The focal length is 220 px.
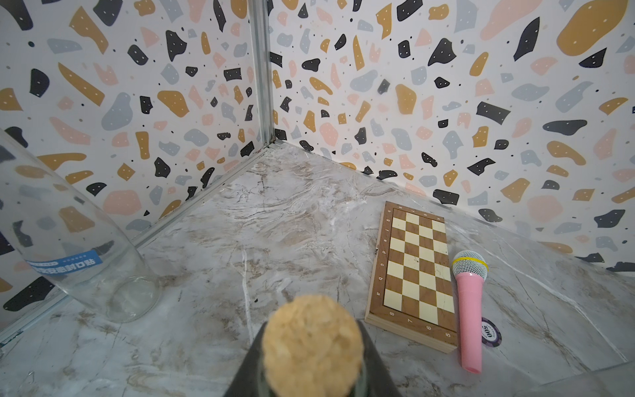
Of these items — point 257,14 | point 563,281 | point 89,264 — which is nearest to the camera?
point 89,264

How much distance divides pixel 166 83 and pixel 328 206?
1.260ft

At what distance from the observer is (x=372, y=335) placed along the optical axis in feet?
1.064

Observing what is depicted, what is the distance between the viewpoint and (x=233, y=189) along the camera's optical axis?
509 mm

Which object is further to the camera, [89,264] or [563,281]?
[563,281]

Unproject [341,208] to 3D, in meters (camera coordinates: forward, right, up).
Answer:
(0.495, 0.061, -0.004)

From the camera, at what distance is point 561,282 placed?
414 mm

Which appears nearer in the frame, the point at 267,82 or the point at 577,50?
the point at 577,50

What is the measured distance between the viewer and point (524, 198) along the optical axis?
0.466m

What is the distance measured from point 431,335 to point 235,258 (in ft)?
1.051

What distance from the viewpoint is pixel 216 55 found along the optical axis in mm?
471

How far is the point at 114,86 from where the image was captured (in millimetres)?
351

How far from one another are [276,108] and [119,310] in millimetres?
562

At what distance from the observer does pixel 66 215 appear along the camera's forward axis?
0.721ft

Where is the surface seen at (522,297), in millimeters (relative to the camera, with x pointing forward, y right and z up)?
(385, 363, -148)

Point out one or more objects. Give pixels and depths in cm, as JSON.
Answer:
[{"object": "poker chip", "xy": [491, 331], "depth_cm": 34.1}, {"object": "chessboard", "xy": [413, 271], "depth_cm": 36.6}]

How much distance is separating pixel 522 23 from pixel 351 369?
0.519 m

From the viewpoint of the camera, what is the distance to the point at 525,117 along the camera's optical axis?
1.307 feet
